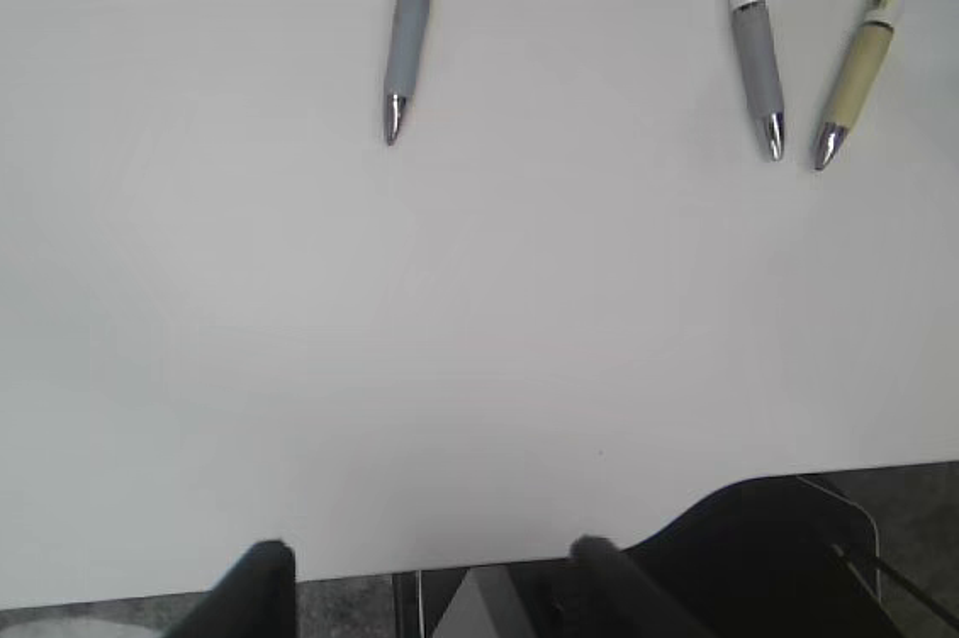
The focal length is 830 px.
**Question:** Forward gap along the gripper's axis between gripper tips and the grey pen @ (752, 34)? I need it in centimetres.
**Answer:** 22.7 centimetres ahead.

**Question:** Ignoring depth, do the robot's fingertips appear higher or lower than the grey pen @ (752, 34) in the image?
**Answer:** In the image, the robot's fingertips appear lower than the grey pen @ (752, 34).

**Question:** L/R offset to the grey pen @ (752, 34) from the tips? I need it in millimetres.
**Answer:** 117 millimetres to the right, more or less.

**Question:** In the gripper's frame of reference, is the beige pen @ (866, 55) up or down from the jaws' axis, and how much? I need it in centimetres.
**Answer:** You'd move 7.3 centimetres up.

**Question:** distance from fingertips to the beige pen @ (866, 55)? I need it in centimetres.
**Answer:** My estimate: 28.7 centimetres.

